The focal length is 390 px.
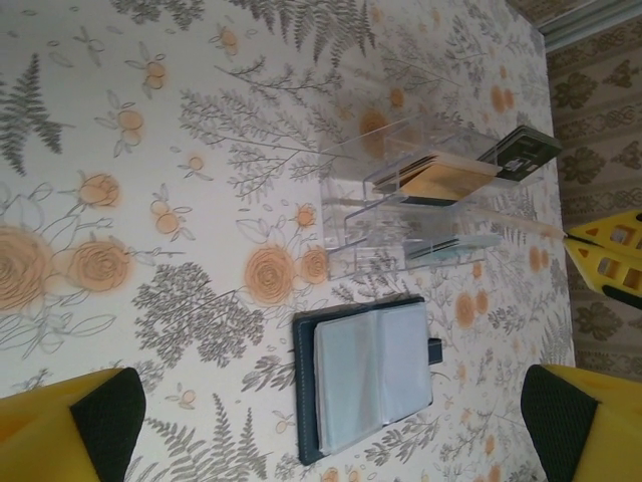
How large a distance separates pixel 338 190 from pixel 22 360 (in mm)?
230

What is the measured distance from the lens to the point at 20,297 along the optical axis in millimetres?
180

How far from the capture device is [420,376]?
350mm

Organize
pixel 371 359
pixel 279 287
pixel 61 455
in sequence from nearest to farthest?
pixel 61 455 < pixel 279 287 < pixel 371 359

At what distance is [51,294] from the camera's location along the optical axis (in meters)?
0.188

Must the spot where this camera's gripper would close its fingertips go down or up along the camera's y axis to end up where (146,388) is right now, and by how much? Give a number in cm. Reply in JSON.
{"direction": "down", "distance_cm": 4.6}

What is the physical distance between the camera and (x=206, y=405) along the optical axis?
234 millimetres

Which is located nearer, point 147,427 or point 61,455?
point 61,455

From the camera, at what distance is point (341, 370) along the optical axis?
0.292 metres

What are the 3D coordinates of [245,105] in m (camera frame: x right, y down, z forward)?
(-0.055, -0.094, 0.270)

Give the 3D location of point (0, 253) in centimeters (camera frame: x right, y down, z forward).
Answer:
(-14.8, 0.5, 17.7)

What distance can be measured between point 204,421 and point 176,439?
1.8cm

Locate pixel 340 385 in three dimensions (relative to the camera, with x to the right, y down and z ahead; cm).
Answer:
(1.2, 10.7, 29.0)

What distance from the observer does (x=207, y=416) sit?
0.768ft

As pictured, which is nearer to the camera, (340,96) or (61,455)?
(61,455)

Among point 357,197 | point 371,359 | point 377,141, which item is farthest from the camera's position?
point 377,141

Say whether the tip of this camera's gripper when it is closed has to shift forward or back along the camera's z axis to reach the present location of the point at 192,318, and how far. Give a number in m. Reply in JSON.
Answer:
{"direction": "forward", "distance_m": 0.139}

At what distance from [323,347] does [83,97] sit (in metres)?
0.213

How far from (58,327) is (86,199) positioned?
0.066 metres

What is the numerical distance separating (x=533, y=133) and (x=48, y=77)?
0.321m

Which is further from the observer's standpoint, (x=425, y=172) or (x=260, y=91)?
(x=260, y=91)

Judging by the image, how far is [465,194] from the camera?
31.0cm

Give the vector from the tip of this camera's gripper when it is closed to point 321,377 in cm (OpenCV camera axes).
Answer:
(-0.4, 6.2, 18.4)

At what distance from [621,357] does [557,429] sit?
0.758 metres

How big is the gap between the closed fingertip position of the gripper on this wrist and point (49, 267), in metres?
0.167

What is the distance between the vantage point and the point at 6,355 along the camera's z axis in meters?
0.175

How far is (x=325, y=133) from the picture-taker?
0.318 m
